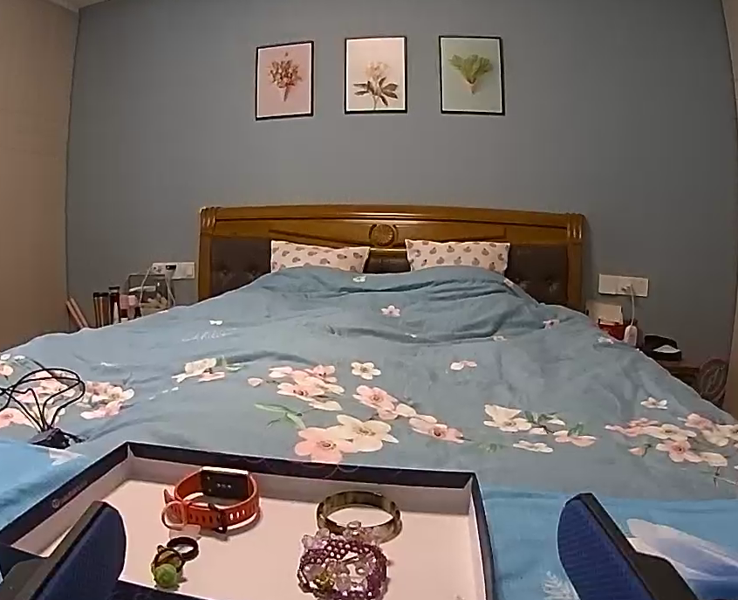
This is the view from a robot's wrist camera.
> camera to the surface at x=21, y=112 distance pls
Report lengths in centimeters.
approximately 229.0 centimeters
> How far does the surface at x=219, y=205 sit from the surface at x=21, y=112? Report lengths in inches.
approximately 49.2 inches
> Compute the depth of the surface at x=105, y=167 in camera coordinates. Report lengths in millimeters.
approximately 2685 millimeters
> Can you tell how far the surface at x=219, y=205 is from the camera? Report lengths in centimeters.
approximately 259.3 centimeters
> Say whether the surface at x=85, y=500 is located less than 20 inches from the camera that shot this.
yes
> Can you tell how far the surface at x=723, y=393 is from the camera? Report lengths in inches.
approximately 87.7 inches
